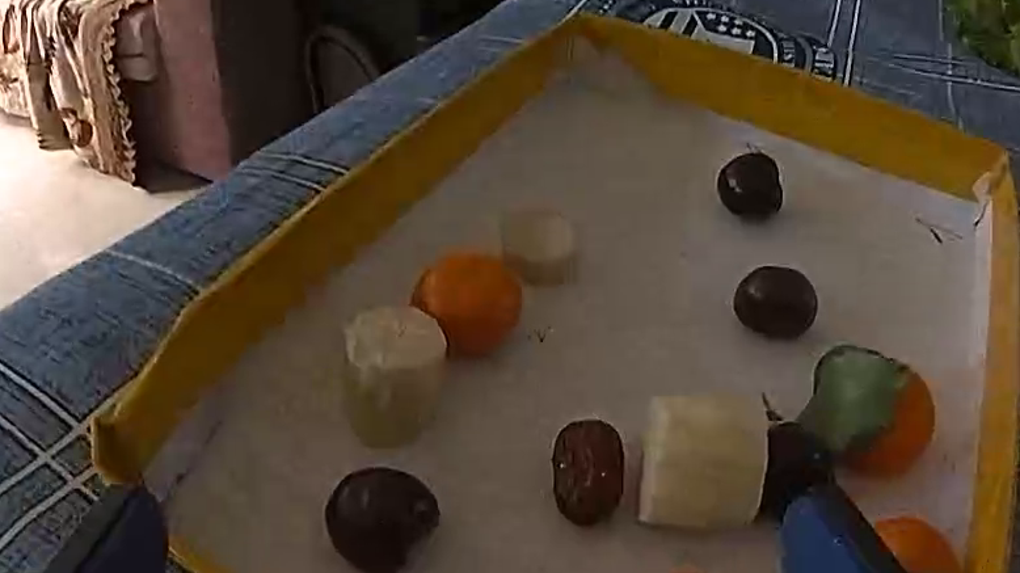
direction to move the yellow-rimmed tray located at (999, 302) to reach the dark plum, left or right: left
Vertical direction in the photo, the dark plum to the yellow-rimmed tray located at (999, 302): up.
